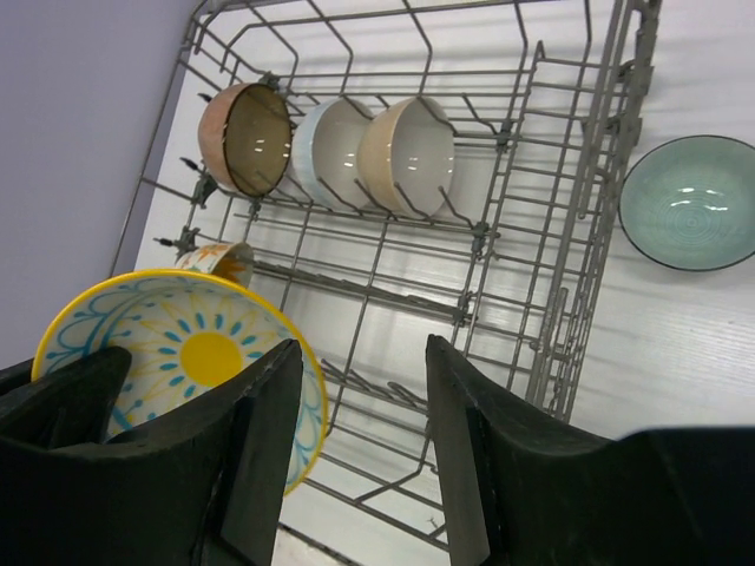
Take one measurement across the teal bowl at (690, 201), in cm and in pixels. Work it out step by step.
Actual span ≈ 10.9 cm
Edges: (686, 137), (686, 270)
Apparent span = 270 - 137 = 133 px
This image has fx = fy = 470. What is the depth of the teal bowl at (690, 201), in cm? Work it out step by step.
Depth = focal length * actual span / apparent span = 470 * 10.9 / 133 = 38.5 cm
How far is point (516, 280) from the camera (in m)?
0.462
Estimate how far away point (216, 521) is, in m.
0.074
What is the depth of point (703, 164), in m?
0.382
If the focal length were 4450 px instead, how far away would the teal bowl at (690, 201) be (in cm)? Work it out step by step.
Depth = focal length * actual span / apparent span = 4450 * 10.9 / 133 = 364.7 cm
